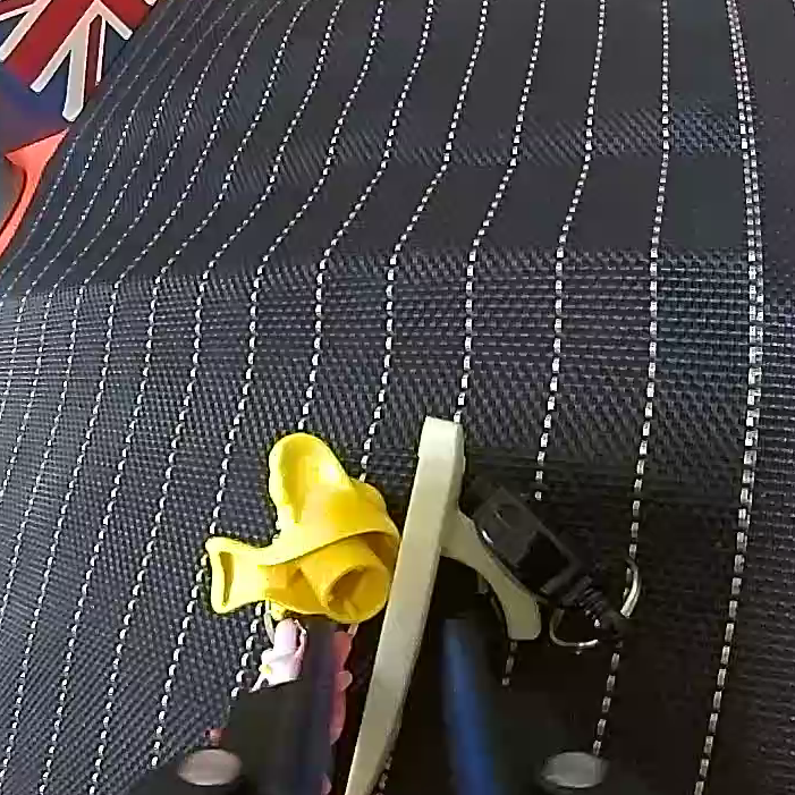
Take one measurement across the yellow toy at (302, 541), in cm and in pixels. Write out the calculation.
Real span ~ 3.3 cm
Endpoints: (297, 613), (311, 436)
Apparent span = sqrt((311 - 297)**2 + (613 - 436)**2) = 178 px
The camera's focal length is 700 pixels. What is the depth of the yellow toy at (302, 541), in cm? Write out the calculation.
Depth = focal length * real span / apparent span = 700 * 3.3 / 178 = 13.0 cm
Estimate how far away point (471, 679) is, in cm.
9.8
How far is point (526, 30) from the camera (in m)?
0.184
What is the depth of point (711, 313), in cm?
12.7
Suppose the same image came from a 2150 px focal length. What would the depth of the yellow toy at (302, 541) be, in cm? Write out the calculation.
Depth = focal length * real span / apparent span = 2150 * 3.3 / 178 = 39.9 cm
